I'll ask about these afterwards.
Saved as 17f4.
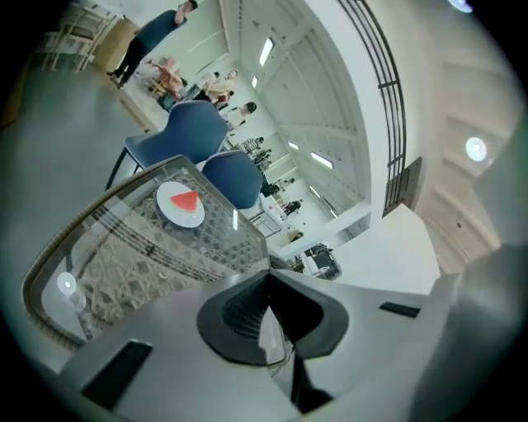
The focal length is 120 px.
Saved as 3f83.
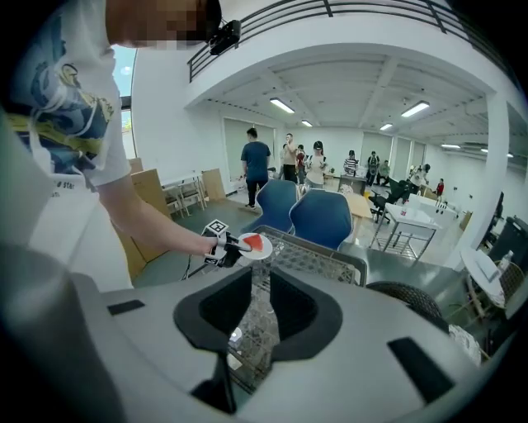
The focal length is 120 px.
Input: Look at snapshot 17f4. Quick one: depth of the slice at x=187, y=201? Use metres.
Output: 0.31
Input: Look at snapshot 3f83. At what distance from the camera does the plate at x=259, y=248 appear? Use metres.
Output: 0.50
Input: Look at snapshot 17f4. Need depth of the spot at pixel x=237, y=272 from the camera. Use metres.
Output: 0.39
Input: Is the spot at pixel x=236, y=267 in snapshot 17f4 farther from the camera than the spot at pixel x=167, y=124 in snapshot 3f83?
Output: No
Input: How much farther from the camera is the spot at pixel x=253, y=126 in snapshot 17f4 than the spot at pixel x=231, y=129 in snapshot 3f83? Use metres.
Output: 1.50
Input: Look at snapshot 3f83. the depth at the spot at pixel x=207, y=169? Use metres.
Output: 3.32
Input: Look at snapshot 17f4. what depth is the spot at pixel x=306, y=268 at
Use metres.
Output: 1.38
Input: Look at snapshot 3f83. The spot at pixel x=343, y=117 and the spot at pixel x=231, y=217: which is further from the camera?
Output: spot at pixel x=343, y=117
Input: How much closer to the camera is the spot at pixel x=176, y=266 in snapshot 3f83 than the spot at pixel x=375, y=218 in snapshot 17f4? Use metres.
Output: 1.31
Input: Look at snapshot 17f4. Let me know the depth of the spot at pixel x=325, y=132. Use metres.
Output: 2.56
